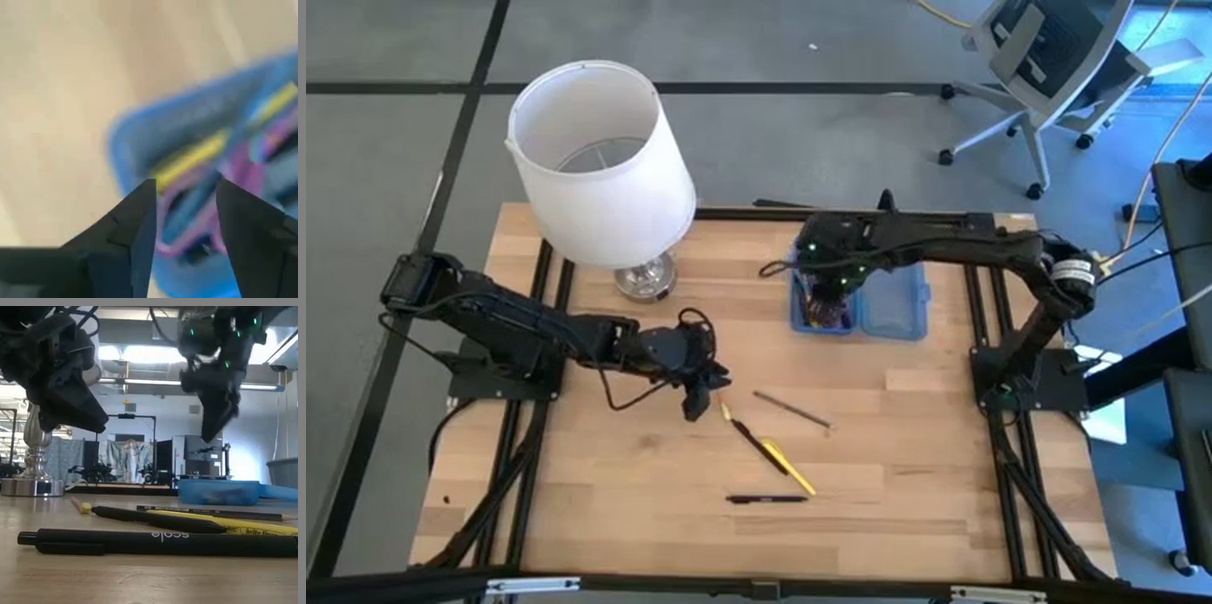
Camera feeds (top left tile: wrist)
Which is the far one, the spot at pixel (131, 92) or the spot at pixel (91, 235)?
the spot at pixel (131, 92)

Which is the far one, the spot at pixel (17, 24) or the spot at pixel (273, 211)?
the spot at pixel (17, 24)

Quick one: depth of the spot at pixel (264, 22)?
20.2 cm

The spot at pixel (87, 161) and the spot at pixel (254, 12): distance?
17.5 cm

